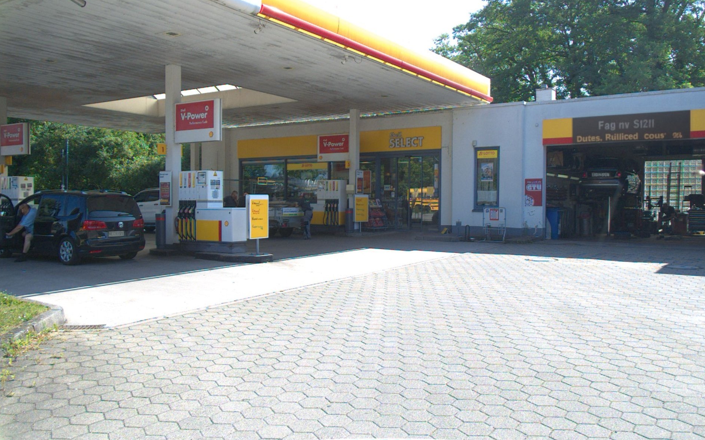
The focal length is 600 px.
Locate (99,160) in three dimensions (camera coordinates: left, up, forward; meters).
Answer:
(14.55, 3.26, 34.66)

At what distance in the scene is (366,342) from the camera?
21.9 feet

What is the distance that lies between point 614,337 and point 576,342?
0.55m

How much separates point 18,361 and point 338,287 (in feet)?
18.0

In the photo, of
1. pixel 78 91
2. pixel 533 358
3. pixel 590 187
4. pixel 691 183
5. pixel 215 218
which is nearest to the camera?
pixel 533 358

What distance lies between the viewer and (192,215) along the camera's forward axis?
1518 cm

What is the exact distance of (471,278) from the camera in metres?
11.3

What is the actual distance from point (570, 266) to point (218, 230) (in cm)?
824

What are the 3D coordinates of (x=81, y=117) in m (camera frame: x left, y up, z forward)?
(11.51, 4.14, 25.56)

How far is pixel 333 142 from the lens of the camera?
23.7m

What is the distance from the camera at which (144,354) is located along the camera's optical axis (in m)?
6.26

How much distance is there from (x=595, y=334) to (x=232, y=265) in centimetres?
850

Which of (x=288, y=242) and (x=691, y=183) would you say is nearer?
(x=288, y=242)

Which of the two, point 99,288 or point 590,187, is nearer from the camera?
point 99,288

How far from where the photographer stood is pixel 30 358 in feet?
19.5

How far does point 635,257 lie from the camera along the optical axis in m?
14.7

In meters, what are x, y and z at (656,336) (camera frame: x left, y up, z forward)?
(-3.49, -1.27, 6.85)

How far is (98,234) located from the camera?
1318 centimetres

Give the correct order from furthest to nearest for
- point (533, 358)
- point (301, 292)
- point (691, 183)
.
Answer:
point (691, 183) > point (301, 292) > point (533, 358)

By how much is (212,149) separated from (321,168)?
6.29m

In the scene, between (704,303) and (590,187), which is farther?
(590,187)

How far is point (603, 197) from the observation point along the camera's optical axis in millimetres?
26063

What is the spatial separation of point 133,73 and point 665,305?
1440 cm
